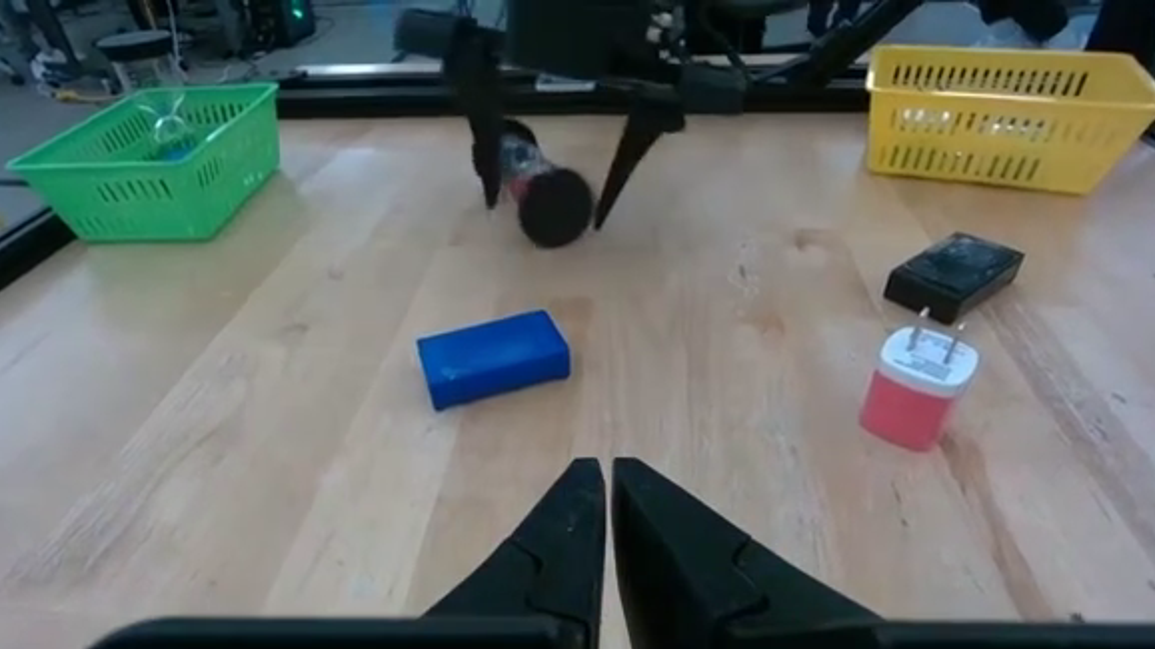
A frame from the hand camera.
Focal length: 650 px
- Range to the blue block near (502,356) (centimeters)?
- Close to 27.6 centimeters.
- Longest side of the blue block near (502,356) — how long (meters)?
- It's about 0.060 meters long.
